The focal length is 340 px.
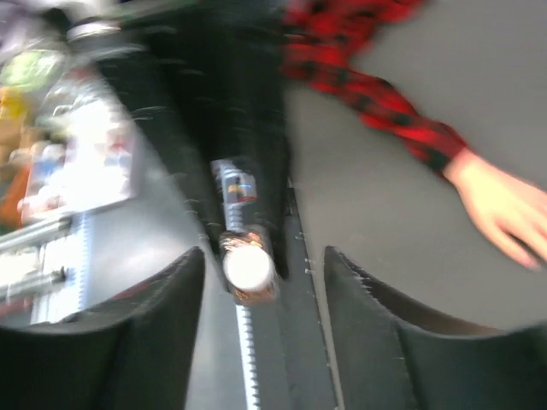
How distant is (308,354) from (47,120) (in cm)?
82.5

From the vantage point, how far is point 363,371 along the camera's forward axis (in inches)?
3.39

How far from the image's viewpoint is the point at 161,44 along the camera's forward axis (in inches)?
4.82

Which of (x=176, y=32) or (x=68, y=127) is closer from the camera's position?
(x=176, y=32)

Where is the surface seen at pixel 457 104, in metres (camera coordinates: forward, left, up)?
(0.515, -0.286, 0.160)

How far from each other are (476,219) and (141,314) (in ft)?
1.51

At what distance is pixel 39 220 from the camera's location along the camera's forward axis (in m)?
0.74

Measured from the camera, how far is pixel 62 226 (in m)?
0.72

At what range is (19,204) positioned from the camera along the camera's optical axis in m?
0.80

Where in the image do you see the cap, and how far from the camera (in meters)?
(248,269), 0.113 meters

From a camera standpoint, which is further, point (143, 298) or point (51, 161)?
point (51, 161)

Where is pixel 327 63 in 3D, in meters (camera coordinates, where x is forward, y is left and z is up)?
(0.555, -0.090, 0.240)

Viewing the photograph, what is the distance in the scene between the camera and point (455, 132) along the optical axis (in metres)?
0.46

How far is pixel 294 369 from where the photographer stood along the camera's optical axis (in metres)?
0.47

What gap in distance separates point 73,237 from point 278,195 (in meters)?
0.72

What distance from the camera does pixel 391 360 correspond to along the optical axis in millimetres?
68

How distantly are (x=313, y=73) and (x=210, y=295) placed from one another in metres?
0.41

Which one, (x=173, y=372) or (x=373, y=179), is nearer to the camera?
(x=173, y=372)
